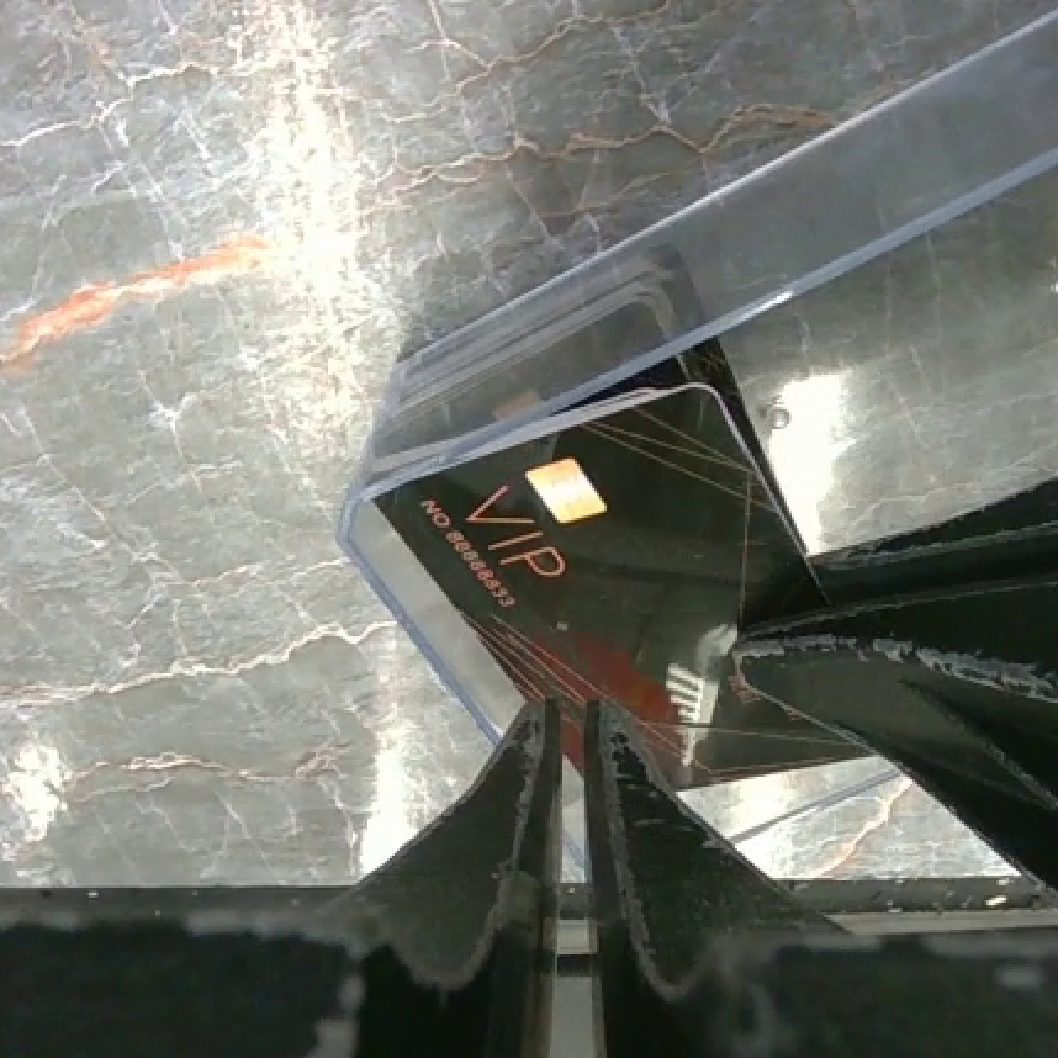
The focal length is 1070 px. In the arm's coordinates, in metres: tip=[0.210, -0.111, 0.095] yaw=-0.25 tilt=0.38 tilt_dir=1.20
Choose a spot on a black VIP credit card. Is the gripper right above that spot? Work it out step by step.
Black VIP credit card: pixel (602, 536)
Spot straight below the gripper: (564, 613)
Offset right in the image ≈ 0.005 m
Offset up in the image ≈ 0.017 m
Image right, in the arm's axes = (cos(yaw), sin(yaw)) = (cos(-0.25), sin(-0.25)) = (0.969, -0.247)
Image up, in the arm's axes = (-sin(yaw), cos(yaw)) = (0.247, 0.969)
Move = offset right × image right + offset up × image up = 0.005 × (0.969, -0.247) + 0.017 × (0.247, 0.969) = (0.009, 0.015) m
Target = tip + move = (0.210, -0.111) + (0.009, 0.015) = (0.219, -0.096) m
Length of the move = √(0.009² + 0.015²) = 0.017 m
Lined up (within 0.02 m)? 0.017 < 0.02, so yes
